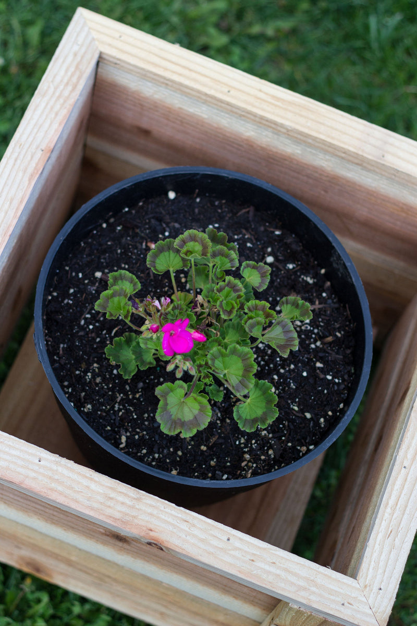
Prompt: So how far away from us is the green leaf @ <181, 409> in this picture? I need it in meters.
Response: Around 0.679 m.

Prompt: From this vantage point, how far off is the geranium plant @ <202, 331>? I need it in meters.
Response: Around 0.726 m.

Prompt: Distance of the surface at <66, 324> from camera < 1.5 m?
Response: Yes.

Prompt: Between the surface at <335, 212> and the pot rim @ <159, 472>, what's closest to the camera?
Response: The pot rim @ <159, 472>.

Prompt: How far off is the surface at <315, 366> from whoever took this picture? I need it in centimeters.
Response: Around 78.8 cm.

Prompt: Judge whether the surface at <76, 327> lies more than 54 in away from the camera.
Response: No.

